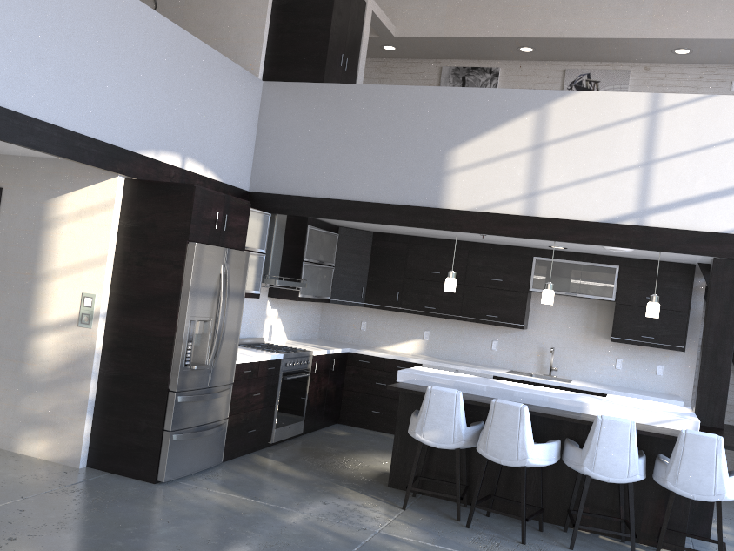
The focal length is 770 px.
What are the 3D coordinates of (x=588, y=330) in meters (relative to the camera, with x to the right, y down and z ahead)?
(2.47, 0.61, 8.71)

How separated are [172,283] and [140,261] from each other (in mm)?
326

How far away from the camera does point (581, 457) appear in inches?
213

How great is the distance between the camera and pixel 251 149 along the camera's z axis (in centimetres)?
754

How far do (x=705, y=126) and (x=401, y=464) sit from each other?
3668 mm

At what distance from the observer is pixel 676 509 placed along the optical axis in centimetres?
565

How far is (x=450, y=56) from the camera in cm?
968

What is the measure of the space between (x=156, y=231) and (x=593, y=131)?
145 inches

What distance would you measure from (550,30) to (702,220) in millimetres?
3342

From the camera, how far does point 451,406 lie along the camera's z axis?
224 inches

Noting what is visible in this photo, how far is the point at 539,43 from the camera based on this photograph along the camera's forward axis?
347 inches

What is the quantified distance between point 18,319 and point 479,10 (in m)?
6.01

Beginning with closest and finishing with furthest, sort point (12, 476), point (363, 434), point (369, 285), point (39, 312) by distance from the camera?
point (12, 476) → point (39, 312) → point (363, 434) → point (369, 285)

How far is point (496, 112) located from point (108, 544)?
467 centimetres

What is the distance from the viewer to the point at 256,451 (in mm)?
6992

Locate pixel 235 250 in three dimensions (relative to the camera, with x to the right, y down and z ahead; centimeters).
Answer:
(-104, -20, 606)

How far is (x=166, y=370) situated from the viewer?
555 cm

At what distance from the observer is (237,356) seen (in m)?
6.50

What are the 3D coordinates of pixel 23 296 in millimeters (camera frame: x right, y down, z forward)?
(-2664, 162, 5909)

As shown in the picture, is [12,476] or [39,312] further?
[39,312]

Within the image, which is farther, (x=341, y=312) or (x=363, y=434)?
(x=341, y=312)

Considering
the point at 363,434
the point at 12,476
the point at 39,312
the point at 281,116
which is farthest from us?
the point at 363,434
